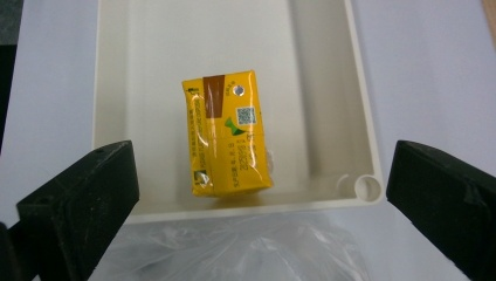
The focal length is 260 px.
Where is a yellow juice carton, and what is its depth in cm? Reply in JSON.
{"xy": [228, 155], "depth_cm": 12.5}
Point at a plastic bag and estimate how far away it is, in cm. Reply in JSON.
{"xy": [277, 246], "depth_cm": 19.3}
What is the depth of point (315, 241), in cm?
20.3
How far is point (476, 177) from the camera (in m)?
0.063
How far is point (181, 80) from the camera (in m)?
0.251
